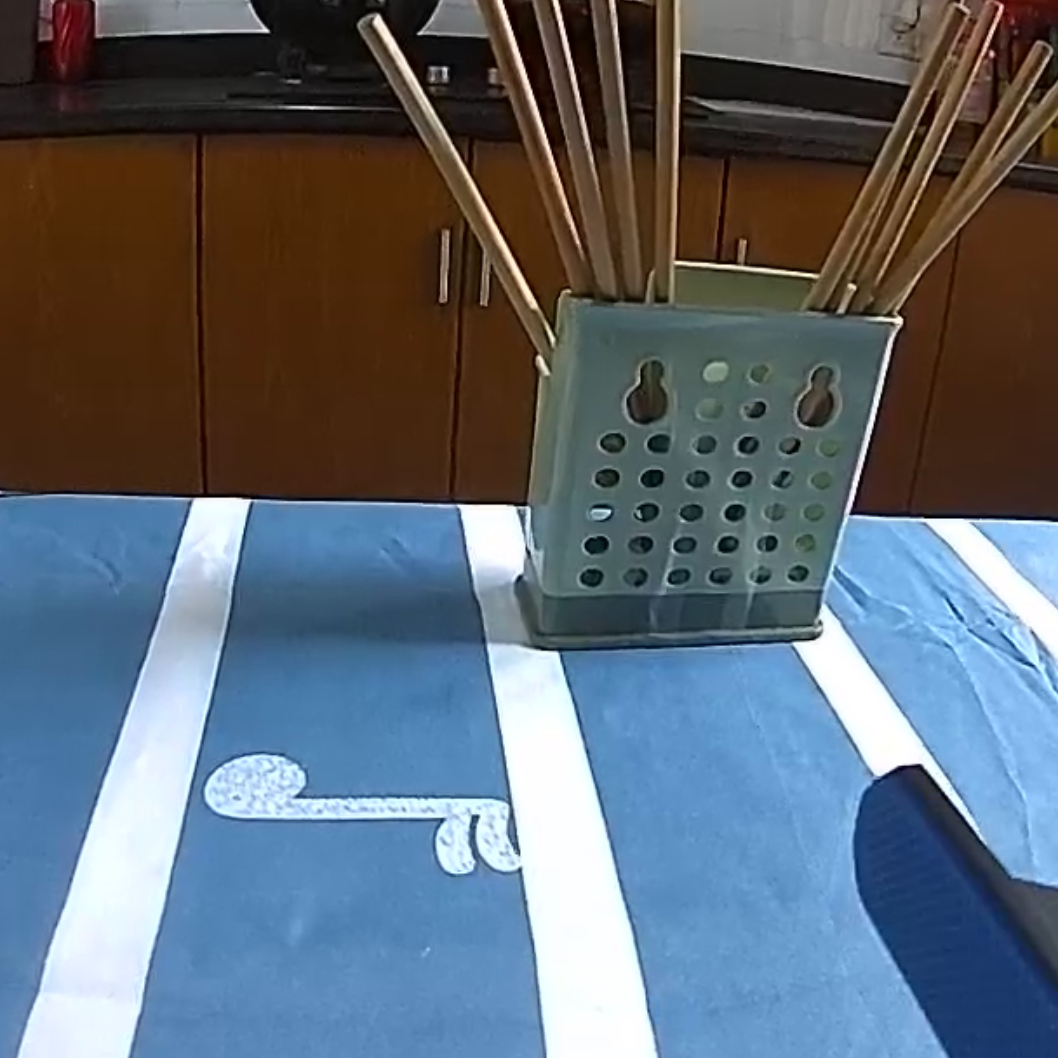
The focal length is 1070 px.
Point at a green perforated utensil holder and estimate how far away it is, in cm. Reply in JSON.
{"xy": [698, 448], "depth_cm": 38.9}
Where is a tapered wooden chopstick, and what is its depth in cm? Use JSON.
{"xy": [562, 235], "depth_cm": 34.6}
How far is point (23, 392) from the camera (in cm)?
152.5
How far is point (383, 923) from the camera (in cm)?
27.9
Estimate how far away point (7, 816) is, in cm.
30.6
